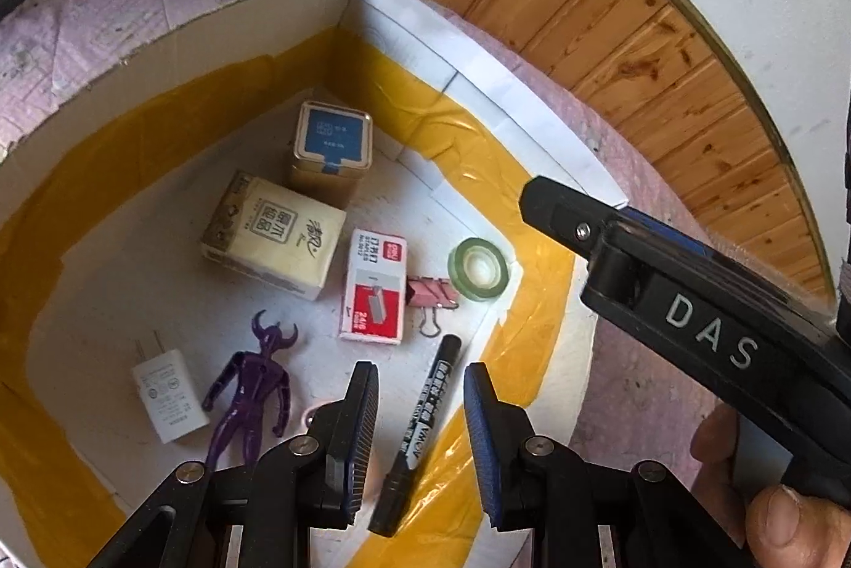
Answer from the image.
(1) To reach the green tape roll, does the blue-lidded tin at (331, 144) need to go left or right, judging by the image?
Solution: right
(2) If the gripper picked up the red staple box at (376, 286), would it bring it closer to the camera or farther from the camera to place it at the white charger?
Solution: closer
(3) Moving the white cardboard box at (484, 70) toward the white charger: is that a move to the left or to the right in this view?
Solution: left
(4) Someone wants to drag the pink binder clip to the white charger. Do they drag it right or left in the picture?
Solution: left
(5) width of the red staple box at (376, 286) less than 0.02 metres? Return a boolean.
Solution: false
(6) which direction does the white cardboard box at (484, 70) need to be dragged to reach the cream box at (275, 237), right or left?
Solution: left
